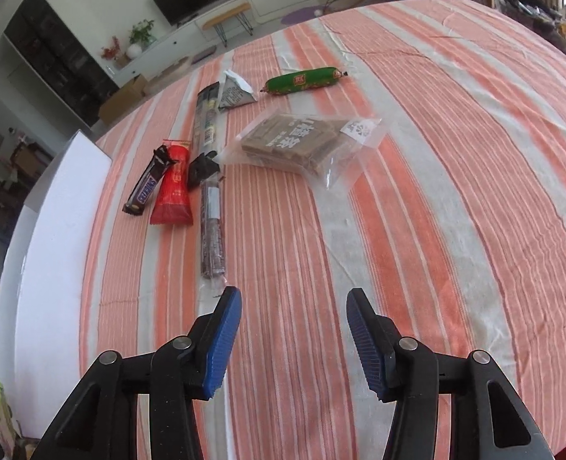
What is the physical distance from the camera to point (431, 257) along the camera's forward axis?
0.145 m

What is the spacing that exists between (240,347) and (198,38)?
9.630 ft

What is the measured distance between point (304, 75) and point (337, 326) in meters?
0.257

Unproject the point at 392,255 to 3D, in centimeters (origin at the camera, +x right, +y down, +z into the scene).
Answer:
(7.1, 1.7, 15.6)

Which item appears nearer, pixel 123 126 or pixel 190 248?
pixel 190 248

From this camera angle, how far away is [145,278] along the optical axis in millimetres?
232

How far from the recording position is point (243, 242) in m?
0.205

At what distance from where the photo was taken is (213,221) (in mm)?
226

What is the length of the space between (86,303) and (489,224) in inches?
16.98

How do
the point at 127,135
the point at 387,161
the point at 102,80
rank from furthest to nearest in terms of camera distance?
the point at 102,80 → the point at 127,135 → the point at 387,161

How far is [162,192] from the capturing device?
0.785ft

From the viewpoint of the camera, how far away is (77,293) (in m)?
0.276

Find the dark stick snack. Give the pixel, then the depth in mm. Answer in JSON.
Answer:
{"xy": [212, 230], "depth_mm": 215}

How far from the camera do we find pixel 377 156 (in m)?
0.195

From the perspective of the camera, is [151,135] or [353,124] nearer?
[353,124]

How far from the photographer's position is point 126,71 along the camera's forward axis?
2.186 meters

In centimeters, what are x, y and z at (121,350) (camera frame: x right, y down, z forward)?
(-16.4, 12.2, 20.4)

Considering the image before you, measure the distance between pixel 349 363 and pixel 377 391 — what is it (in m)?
0.077
